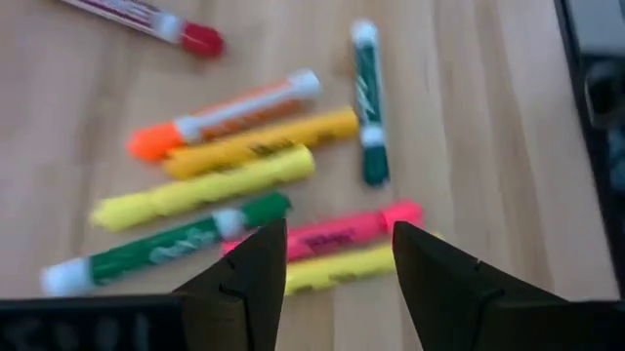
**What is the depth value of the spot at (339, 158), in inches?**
8.6 in

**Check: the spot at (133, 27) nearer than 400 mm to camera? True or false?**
true

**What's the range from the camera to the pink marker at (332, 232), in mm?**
188 mm

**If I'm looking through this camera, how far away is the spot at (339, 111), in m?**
0.212 m

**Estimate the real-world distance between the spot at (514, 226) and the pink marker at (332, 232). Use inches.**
5.9 in

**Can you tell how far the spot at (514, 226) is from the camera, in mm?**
238 mm

